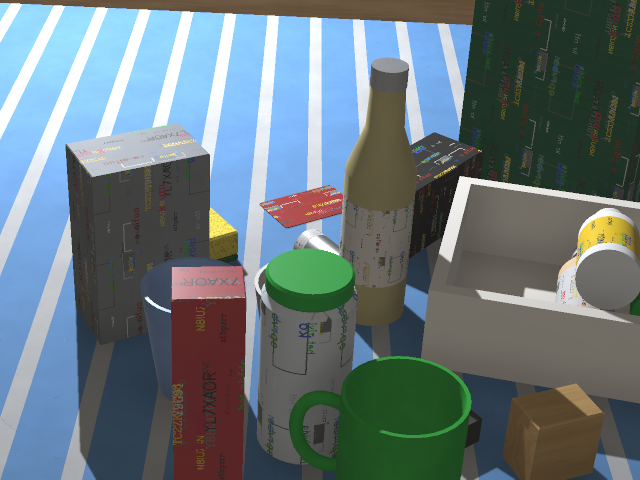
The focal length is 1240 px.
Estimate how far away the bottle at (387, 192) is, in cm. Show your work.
Physical span ≈ 5.8 cm
Edges: (344, 189), (414, 194)
Span in pixels = √((414 - 344)² + (194 - 189)²) = 70 px
Distance = focal length · physical span / span in pixels = 1240 · 5.8 / 70 = 102.7 cm
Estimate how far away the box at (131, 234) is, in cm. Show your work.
Physical span ≈ 11.5 cm
Edges: (71, 238), (209, 229)
Span in pixels = √((209 - 71)² + (238 - 229)²) = 138 px
Distance = focal length · physical span / span in pixels = 1240 · 11.5 / 138 = 103.3 cm
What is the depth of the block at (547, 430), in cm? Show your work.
Physical span ≈ 6.6 cm
Edges: (508, 424), (598, 439)
Span in pixels = √((598 - 508)² + (439 - 424)²) = 91 px
Distance = focal length · physical span / span in pixels = 1240 · 6.6 / 91 = 89.9 cm
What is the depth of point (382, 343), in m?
1.056
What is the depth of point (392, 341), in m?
1.059
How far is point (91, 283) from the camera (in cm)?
101.7
